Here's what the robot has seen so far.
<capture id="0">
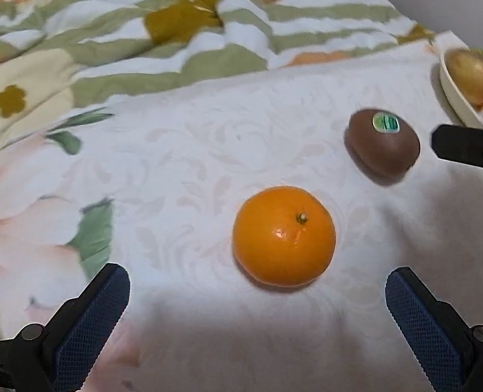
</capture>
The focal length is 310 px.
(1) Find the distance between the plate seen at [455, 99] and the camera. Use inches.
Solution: 10.4
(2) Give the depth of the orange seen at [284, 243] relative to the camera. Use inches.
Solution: 6.0
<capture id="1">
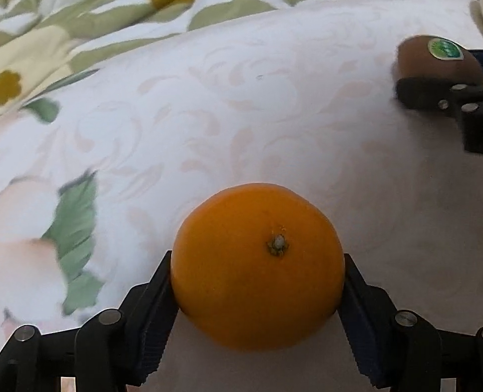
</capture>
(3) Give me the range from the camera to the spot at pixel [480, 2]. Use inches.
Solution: 7.8
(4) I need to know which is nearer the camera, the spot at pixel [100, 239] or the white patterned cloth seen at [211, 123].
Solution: spot at pixel [100, 239]
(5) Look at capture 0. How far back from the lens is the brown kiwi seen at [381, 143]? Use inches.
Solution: 8.1
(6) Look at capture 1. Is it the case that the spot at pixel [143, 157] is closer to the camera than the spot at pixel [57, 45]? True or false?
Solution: true
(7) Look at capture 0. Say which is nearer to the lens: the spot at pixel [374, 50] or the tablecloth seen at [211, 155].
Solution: tablecloth seen at [211, 155]
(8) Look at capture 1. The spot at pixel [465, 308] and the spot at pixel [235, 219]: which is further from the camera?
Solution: spot at pixel [465, 308]
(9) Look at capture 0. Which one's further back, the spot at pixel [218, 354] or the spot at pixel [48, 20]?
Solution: spot at pixel [48, 20]
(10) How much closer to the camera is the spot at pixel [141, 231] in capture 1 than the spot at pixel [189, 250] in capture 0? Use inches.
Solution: 2.2
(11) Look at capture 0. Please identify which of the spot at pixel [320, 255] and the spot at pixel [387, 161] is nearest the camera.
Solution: spot at pixel [320, 255]
